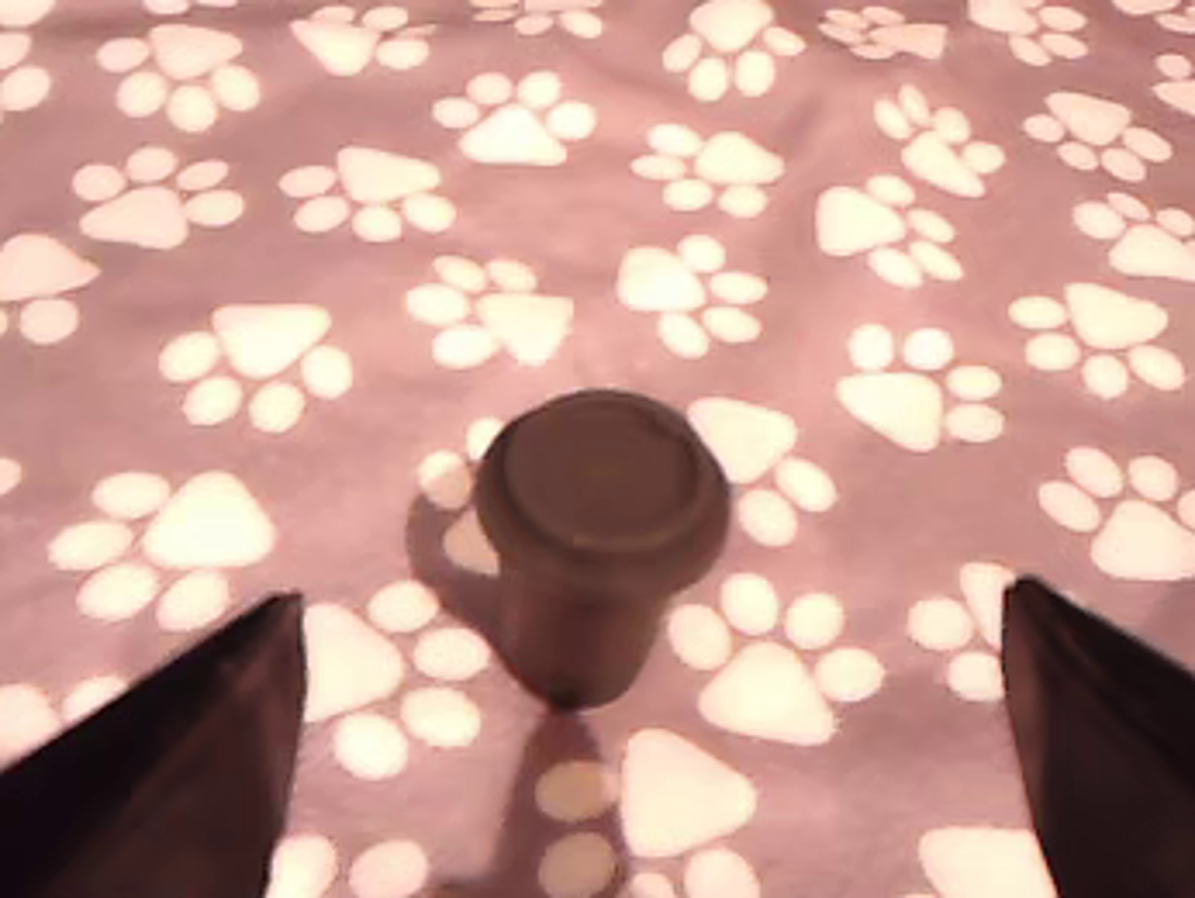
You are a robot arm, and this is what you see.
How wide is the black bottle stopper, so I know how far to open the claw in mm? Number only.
31
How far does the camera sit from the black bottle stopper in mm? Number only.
210
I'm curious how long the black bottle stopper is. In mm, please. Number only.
45
